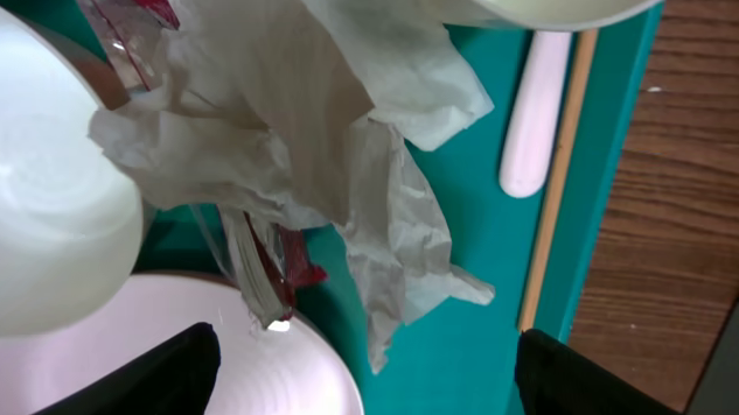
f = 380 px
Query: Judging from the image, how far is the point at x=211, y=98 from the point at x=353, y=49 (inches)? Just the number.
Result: 2.1
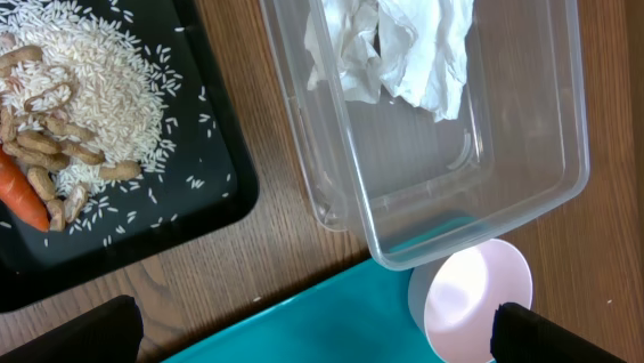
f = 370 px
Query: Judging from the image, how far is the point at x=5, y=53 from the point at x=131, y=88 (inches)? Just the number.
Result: 2.8
